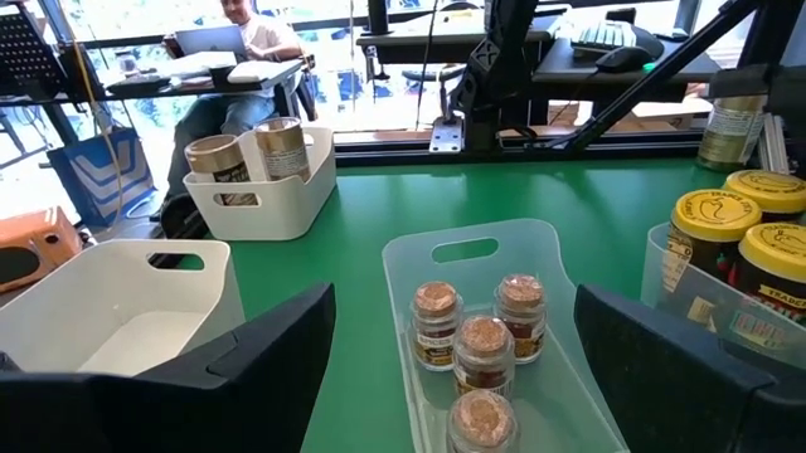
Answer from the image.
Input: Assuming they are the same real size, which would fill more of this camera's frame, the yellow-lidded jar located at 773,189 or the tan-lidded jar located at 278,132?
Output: the yellow-lidded jar
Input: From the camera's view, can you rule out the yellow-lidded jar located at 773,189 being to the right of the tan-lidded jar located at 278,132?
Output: no
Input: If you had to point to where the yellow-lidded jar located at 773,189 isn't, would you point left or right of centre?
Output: left
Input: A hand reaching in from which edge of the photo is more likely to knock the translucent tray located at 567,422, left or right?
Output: right
